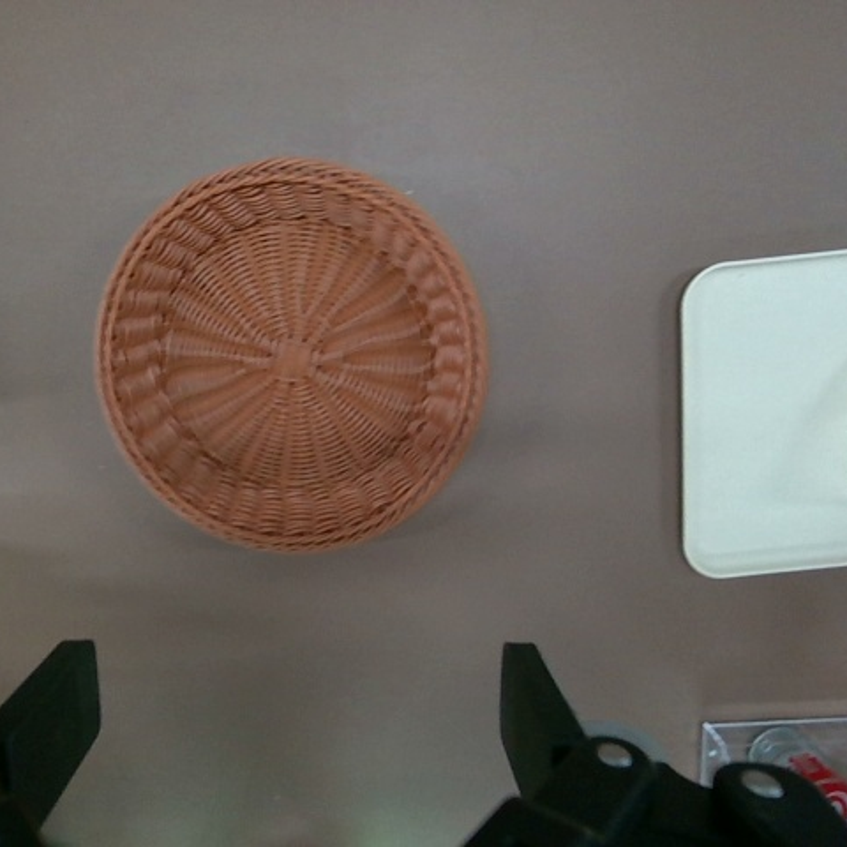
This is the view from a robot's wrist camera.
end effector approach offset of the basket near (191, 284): 0.399 meters
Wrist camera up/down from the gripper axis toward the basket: up
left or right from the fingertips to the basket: left
